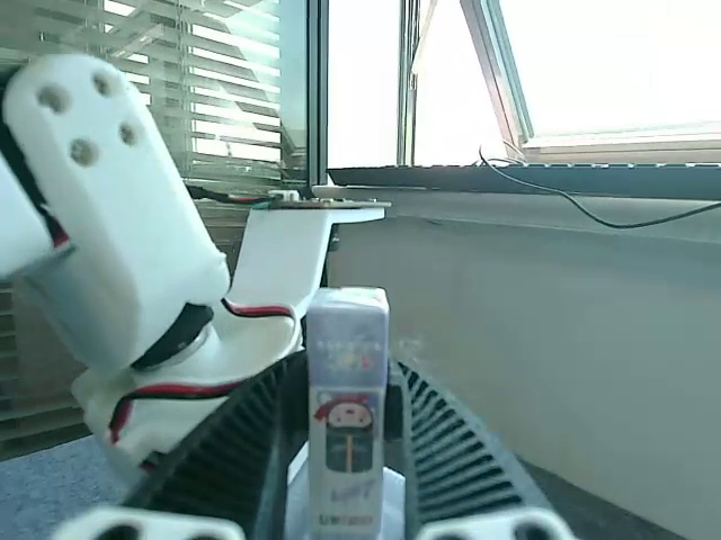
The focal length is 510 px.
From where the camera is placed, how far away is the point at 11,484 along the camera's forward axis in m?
0.47

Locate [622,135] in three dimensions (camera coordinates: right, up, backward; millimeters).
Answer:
(376, 205, -775)

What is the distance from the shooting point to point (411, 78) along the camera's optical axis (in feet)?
2.90

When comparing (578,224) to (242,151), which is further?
(242,151)

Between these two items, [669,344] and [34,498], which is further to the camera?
[34,498]

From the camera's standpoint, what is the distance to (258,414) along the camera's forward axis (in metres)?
0.10

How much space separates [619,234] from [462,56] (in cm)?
61.2

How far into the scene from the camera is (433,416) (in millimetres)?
102

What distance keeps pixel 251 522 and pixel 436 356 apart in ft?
1.74

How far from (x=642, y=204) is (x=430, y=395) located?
34.3 cm

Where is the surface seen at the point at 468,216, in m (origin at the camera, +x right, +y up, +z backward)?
(0.096, 0.055, -0.518)

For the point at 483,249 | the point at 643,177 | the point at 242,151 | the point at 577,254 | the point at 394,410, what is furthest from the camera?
the point at 242,151

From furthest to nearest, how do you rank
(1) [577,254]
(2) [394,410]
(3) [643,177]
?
(1) [577,254] → (3) [643,177] → (2) [394,410]

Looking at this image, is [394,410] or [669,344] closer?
[394,410]

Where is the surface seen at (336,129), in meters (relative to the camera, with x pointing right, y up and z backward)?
(-0.061, 0.225, -0.812)

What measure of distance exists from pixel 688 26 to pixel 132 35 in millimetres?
735

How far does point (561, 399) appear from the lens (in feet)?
1.56

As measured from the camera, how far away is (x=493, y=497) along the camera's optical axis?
3.19 inches

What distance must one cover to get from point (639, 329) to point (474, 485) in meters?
0.39

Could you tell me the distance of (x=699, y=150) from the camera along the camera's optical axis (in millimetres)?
705

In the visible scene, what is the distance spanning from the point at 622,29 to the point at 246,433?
2.790 feet

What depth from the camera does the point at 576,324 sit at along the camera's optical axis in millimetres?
458

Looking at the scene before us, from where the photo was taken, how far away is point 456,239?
0.56 meters
